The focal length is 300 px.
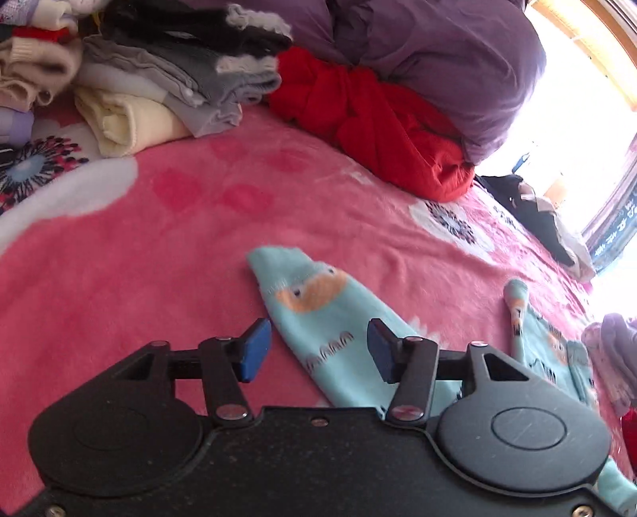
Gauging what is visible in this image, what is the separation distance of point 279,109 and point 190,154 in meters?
0.198

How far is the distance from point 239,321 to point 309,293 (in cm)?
4.9

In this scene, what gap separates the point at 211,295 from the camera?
0.173 meters

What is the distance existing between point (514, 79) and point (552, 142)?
3182 mm

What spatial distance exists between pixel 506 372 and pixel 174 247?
0.195 metres

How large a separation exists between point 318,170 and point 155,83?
0.700 ft

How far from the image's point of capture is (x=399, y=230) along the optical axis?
331 millimetres

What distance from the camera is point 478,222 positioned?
0.563 metres

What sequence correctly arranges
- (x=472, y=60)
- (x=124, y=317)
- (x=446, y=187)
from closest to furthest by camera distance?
(x=124, y=317) < (x=472, y=60) < (x=446, y=187)

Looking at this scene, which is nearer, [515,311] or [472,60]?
[515,311]

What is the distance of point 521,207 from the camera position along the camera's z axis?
87.4 centimetres

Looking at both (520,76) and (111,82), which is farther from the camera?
(520,76)

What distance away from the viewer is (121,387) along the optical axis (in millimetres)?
59

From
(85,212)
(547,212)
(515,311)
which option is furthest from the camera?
(547,212)

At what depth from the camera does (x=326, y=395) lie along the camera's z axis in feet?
0.524

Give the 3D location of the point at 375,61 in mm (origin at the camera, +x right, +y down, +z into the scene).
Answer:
(99, -351, 445)

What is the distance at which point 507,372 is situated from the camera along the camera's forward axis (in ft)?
0.240

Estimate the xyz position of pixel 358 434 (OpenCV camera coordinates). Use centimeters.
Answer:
(0.8, 3.7, 5.4)

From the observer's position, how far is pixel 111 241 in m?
0.157

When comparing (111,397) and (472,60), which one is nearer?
(111,397)

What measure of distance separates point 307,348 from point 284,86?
37.0cm

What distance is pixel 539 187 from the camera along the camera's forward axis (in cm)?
268.9

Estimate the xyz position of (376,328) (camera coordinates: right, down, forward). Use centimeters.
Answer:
(2.3, 3.0, 12.0)
